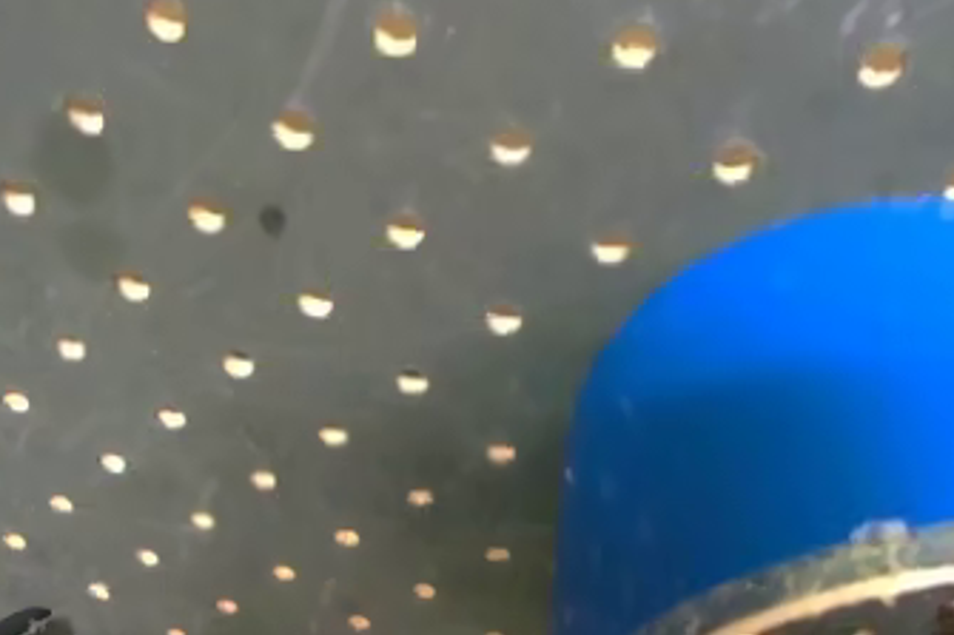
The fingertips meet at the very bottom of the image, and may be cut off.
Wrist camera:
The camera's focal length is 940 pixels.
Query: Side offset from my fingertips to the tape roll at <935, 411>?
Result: That's 3.6 centimetres right.
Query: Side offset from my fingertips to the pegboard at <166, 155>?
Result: That's 4.2 centimetres left.
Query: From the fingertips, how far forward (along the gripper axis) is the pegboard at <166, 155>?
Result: About 3.6 centimetres, forward only.
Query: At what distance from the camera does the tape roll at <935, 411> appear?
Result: Depth: 7.7 centimetres.
